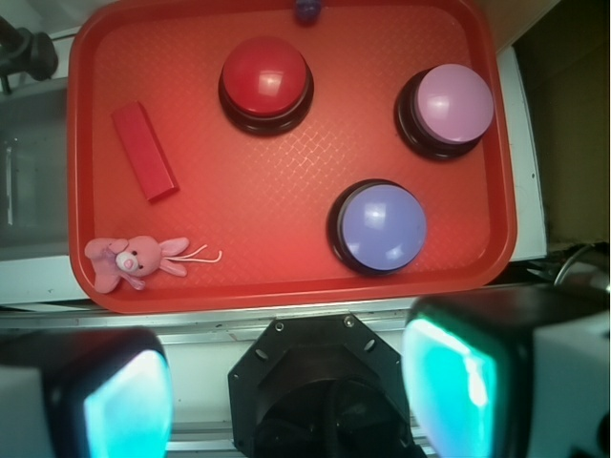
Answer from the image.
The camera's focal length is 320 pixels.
| red block pixel | (143, 152) |
| pixel of the blue-lavender button | (380, 227) |
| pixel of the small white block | Not in view. |
| red tray (x, y) | (287, 286) |
